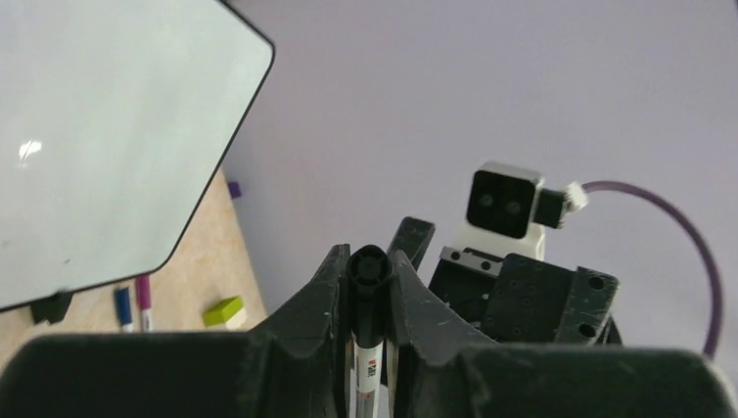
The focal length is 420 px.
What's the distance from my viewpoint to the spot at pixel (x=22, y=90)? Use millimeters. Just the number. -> 242
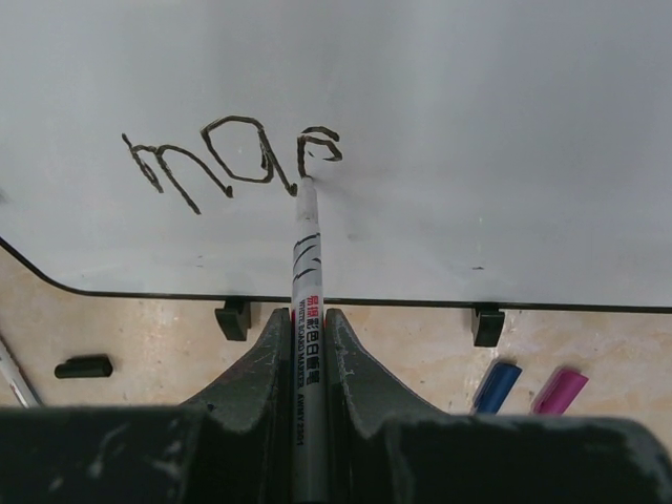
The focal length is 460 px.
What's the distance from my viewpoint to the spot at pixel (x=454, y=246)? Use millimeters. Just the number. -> 217
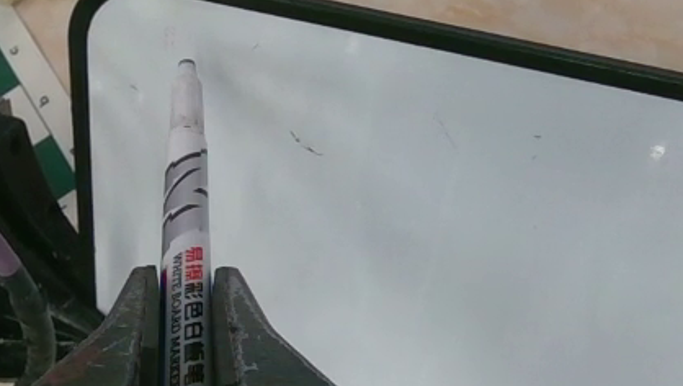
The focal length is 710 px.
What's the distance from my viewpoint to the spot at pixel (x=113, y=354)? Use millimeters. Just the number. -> 90
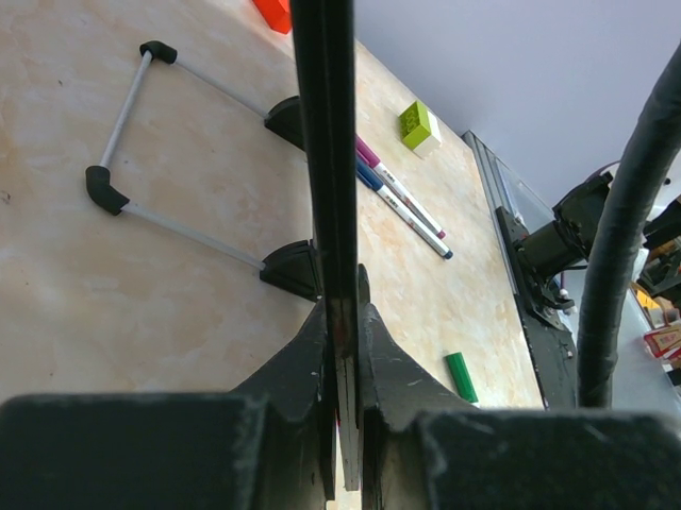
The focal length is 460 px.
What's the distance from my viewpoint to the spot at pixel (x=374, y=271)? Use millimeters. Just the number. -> 357
